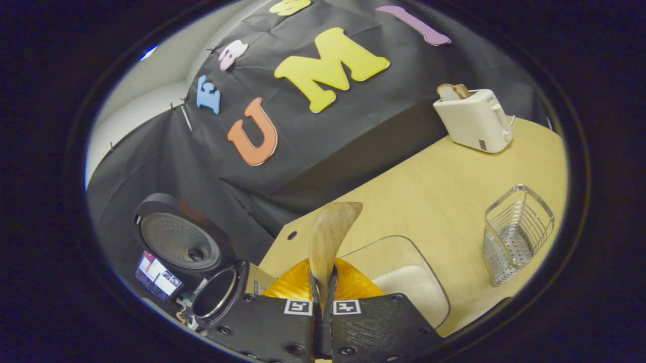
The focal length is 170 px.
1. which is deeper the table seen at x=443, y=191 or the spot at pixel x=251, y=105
The spot at pixel x=251, y=105.
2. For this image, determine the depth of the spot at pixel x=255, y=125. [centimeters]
64.6cm.
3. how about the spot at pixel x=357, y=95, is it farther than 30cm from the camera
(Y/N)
Y.
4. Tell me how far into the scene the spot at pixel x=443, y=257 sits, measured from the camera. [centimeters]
19.7cm.
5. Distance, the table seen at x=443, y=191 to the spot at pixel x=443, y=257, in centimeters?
19.2cm.
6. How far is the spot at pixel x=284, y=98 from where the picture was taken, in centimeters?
53.2cm.
